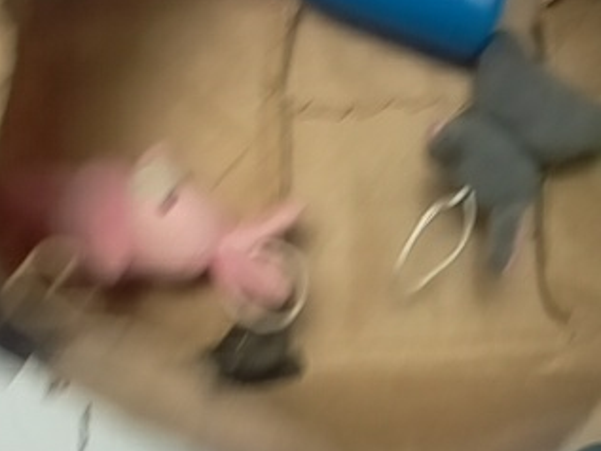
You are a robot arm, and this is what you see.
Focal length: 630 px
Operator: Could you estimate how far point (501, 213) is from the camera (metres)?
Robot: 0.217 m.
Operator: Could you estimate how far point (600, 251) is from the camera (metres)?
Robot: 0.242 m.
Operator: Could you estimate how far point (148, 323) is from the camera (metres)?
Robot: 0.242 m.
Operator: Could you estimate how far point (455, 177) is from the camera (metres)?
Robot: 0.219 m.
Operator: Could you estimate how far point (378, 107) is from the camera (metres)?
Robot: 0.259 m.
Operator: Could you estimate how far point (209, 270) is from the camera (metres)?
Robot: 0.243 m.
